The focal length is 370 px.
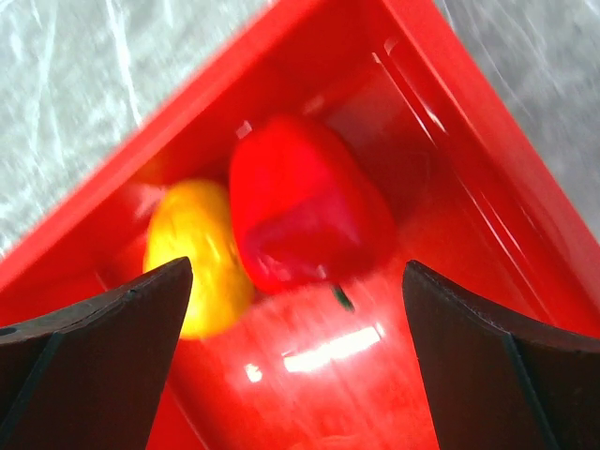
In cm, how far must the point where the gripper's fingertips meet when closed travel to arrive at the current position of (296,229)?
2.0

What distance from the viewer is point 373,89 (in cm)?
20.7

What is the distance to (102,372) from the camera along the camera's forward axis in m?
0.088

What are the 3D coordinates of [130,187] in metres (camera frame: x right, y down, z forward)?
(-0.090, -0.018, 0.188)

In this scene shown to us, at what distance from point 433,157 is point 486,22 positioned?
2.89 inches

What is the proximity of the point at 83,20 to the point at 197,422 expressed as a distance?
0.303 metres

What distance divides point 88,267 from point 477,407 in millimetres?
265

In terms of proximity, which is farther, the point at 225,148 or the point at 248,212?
the point at 225,148

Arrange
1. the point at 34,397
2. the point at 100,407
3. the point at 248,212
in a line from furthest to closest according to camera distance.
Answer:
the point at 248,212, the point at 100,407, the point at 34,397

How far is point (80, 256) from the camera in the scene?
23.3 centimetres

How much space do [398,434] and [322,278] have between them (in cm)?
14.1

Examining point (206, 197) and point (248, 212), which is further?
point (206, 197)

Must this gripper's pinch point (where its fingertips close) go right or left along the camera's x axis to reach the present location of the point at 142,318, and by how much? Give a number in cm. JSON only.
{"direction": "left", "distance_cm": 4.4}

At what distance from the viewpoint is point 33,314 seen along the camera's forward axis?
23.0 centimetres

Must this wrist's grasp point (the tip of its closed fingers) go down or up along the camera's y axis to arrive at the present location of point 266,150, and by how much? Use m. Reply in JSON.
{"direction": "up", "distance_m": 0.053}

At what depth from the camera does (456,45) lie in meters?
0.126

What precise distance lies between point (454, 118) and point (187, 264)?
12.3 cm

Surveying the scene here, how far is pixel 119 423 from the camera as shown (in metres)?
0.096

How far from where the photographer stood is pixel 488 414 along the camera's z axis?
0.078 meters

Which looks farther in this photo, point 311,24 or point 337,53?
point 337,53

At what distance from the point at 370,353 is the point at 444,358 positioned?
13.4cm

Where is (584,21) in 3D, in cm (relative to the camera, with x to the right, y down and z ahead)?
(13.6, -9.9, 17.9)

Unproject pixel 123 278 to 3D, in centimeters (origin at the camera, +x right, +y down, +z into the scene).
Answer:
(-13.8, 4.2, 27.5)

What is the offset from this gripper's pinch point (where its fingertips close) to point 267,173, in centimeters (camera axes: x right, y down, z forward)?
(-1.3, -4.1, 2.3)

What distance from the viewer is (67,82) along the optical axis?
268 mm

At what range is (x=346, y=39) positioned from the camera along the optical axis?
0.171 metres

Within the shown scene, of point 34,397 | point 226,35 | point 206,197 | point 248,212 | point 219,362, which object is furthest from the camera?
point 219,362
